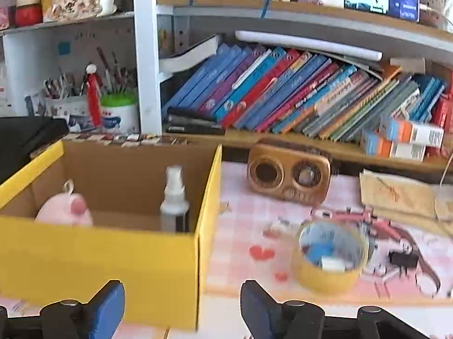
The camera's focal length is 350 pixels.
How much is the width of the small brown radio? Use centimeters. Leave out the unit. 9.4
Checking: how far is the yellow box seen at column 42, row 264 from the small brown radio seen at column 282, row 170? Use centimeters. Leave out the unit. 38.2
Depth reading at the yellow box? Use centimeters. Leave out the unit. 32.4
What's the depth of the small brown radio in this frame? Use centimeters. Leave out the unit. 53.3
